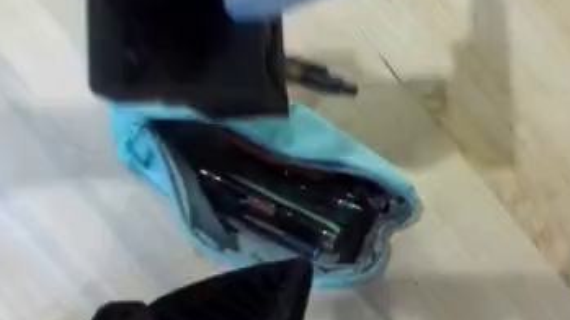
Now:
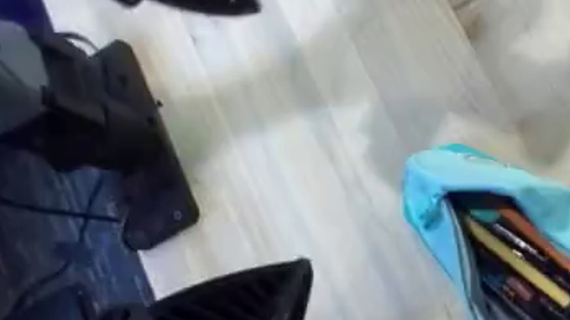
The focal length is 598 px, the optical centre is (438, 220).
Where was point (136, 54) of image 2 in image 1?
out of view
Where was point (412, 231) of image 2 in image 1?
[139, 174]
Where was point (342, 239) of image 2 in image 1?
[57, 199]
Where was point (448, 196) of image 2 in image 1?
[161, 124]
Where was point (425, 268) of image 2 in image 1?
[162, 211]
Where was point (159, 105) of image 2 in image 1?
out of view
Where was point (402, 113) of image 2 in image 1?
hidden
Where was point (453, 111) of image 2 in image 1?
hidden
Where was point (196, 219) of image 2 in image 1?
out of view
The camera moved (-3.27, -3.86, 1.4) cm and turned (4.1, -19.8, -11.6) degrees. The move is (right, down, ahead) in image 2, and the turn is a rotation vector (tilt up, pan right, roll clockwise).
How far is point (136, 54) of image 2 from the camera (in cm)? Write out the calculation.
Match in image 1: out of view, so can't triangulate
Depth ≈ 58.6 cm
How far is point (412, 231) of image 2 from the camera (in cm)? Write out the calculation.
Match in image 1: (139, 174)
Lens distortion: small
Corrected for the turn = (139, 174) rotated by (-4.1, 19.8, 11.6) degrees = (376, 186)
Shift in y = 186 − 231 = -45 px
Pixels from centre = 186 − 220 = -34 px
Depth = (focal length × move down − pixels from centre × move ahead) / shift = (598 × (-3.86) − (-34) × 1.4) / (-45) = (-2308.28 − (-47.6)) / (-45) = -2260.68 / (-45) = 50.2 cm
